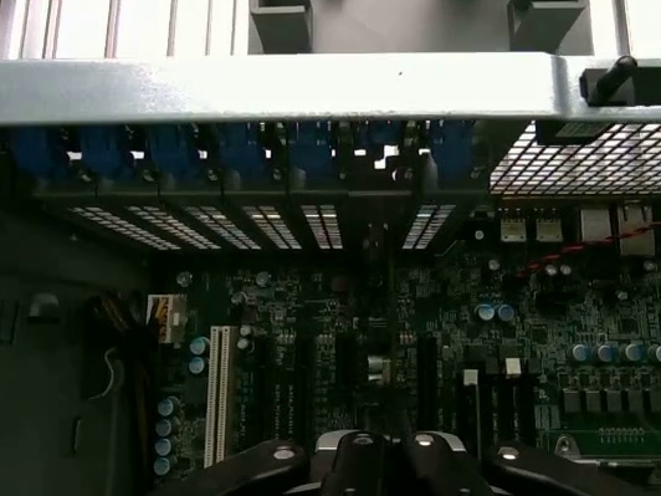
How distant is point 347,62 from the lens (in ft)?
0.37

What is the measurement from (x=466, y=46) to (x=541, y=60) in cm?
20.2

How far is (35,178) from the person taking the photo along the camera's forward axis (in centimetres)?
15.7

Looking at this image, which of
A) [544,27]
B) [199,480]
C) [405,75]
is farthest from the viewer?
[544,27]

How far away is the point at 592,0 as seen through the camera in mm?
299

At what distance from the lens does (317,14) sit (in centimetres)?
30.4

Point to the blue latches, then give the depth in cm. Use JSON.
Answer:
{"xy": [245, 147], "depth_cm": 14.2}

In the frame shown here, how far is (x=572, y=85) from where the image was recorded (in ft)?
0.36

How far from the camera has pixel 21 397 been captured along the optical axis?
0.17m

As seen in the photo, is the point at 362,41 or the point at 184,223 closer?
the point at 184,223

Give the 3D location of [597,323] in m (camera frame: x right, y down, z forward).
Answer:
(0.136, 0.039, 0.243)

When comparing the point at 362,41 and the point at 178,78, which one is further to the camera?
the point at 362,41

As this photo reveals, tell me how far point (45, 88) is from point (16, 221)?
0.205ft

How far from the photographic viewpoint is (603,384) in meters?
0.24

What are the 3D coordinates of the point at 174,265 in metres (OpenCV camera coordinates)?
(-0.082, 0.009, 0.263)

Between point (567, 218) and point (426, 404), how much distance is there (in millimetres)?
116

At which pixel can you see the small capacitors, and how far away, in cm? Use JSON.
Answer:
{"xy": [163, 446], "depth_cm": 23.9}

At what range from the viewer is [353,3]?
30.4cm

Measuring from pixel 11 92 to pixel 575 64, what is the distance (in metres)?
0.13
